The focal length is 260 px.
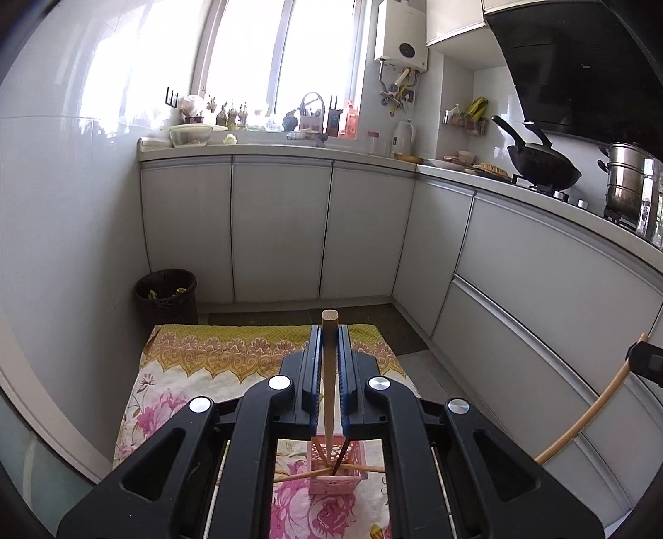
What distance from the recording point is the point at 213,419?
6.1 cm

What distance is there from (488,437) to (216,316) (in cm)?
123.4

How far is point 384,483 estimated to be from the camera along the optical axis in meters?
0.301

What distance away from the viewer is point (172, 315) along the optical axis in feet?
2.396

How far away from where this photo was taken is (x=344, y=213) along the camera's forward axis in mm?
1073

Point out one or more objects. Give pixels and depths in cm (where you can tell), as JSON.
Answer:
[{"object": "wooden chopstick", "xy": [328, 373]}, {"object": "dark waste bin", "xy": [166, 294]}, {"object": "pink perforated holder", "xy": [336, 477], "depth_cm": 24.0}, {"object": "wok", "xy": [543, 168]}, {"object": "floral cloth", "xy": [232, 357], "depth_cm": 51.6}]

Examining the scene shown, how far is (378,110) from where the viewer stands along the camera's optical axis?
4.549 ft

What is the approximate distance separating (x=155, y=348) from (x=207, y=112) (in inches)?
53.06

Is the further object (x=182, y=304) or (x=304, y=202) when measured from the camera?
(x=304, y=202)

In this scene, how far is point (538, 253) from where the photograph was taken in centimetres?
53.0

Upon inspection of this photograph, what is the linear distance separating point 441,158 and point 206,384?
1.547m

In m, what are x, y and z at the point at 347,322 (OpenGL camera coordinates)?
(0.075, -0.249, -1.219)

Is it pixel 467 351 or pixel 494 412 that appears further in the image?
pixel 467 351

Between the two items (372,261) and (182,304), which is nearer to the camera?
(182,304)

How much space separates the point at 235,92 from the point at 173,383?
1.602 m

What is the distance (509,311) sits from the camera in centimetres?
63.6

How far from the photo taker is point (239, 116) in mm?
1252

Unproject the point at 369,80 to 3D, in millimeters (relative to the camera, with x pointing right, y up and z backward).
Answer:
(242, 1214, -1282)
